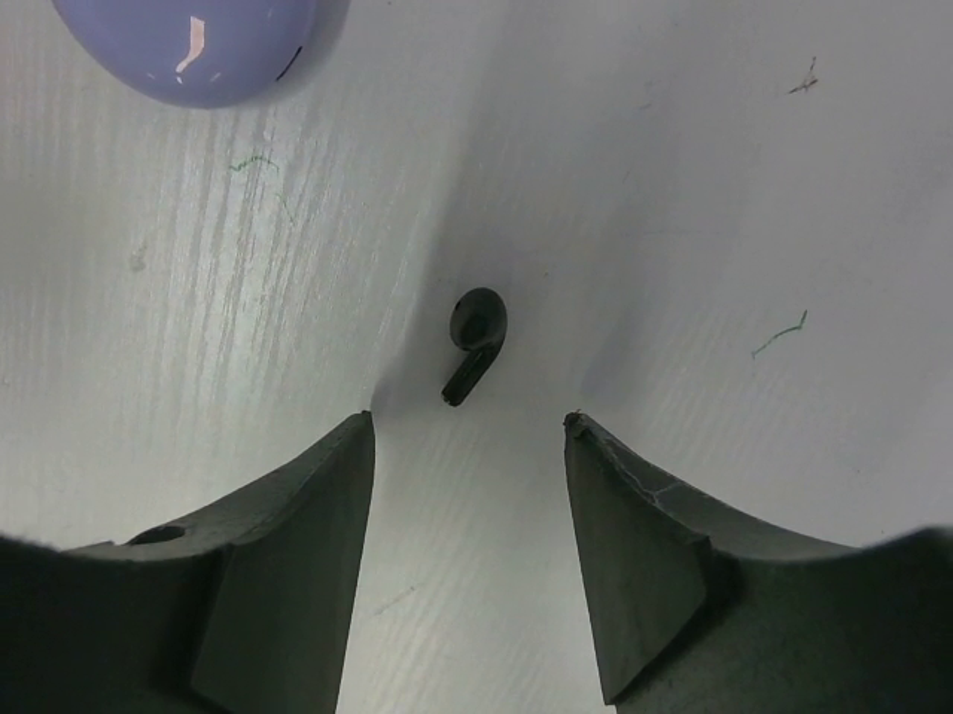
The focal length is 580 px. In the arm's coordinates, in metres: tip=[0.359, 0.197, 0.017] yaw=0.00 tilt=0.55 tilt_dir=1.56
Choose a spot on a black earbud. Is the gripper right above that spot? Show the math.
Black earbud: pixel (477, 339)
Where the gripper would land: (469, 411)
Gap right in the image ≈ 0.002 m
Gap up in the image ≈ 0.024 m
Image right, in the arm's axes = (cos(yaw), sin(yaw)) = (cos(0.00), sin(0.00)) = (1.000, 0.000)
Image up, in the arm's axes = (-sin(yaw), cos(yaw)) = (0.000, 1.000)
Move = gap right × image right + gap up × image up = 0.002 × (1.000, 0.000) + 0.024 × (0.000, 1.000) = (0.002, 0.024) m
Goal = tip + move = (0.359, 0.197) + (0.002, 0.024) = (0.361, 0.221) m
Distance to move = √(0.002² + 0.024²) = 0.024 m
Lined up (within 0.02 m)? 0.024 ≥ 0.02, so no
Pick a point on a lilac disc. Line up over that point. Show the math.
Lilac disc: pixel (195, 45)
Where the gripper would land: (469, 411)
Gap right in the image ≈ -0.050 m
Gap up in the image ≈ 0.085 m
Image right, in the arm's axes = (cos(yaw), sin(yaw)) = (cos(0.00), sin(0.00)) = (1.000, 0.000)
Image up, in the arm's axes = (-sin(yaw), cos(yaw)) = (0.000, 1.000)
Move = gap right × image right + gap up × image up = -0.050 × (1.000, 0.000) + 0.085 × (0.000, 1.000) = (-0.050, 0.085) m
Goal = tip + move = (0.359, 0.197) + (-0.050, 0.085) = (0.309, 0.282) m
Distance to move = √((-0.050)² + 0.085²) = 0.099 m
Lined up to begin with (within 0.02 m)? 0.099 ≥ 0.02, so no
